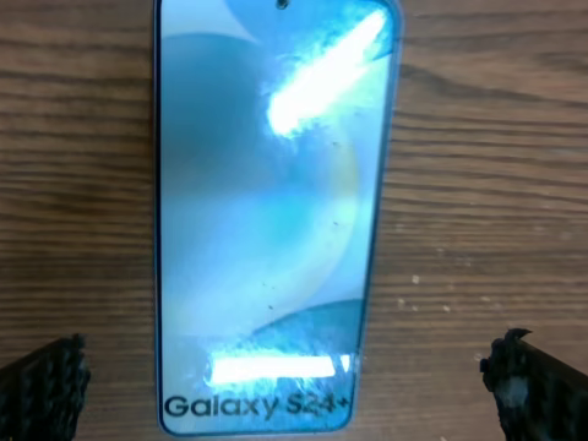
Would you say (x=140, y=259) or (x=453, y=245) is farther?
(x=453, y=245)

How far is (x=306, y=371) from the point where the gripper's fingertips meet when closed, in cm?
6.0

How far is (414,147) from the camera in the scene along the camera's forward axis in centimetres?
14.5

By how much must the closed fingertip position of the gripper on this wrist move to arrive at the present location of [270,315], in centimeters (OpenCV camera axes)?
(-0.3, 0.0, 4.7)

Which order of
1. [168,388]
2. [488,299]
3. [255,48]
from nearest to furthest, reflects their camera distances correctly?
[255,48] → [168,388] → [488,299]

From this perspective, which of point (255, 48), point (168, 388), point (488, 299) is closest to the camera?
point (255, 48)

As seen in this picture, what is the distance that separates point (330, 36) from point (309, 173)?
0.043m

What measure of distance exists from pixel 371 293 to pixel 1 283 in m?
0.133

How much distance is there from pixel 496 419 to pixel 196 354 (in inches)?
5.47

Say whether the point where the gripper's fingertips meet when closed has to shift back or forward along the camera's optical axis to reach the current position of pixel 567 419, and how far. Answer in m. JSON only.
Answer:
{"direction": "back", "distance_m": 0.021}

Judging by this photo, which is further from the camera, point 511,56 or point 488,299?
point 488,299

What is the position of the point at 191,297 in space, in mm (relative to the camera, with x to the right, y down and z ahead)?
(-35, 26, 136)

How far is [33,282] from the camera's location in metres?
0.133

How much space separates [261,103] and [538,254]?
0.416ft

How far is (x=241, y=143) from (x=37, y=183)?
2.70 inches

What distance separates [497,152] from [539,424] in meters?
0.099

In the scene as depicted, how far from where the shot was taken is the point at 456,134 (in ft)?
0.482

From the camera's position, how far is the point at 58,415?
0.080 metres

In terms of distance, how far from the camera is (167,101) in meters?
0.120

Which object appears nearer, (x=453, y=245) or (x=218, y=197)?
(x=218, y=197)

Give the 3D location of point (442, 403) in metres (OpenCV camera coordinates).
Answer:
(0.064, 0.080, 0.175)

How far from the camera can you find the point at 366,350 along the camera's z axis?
0.531ft

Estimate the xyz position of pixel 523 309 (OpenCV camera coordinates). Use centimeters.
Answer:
(9.6, 3.7, 17.0)

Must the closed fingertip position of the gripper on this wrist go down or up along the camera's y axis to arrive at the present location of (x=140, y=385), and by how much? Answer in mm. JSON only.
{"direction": "down", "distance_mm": 29}

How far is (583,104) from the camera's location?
153 millimetres

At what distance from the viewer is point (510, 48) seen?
0.143m

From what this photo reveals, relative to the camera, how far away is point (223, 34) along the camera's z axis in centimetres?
11.8
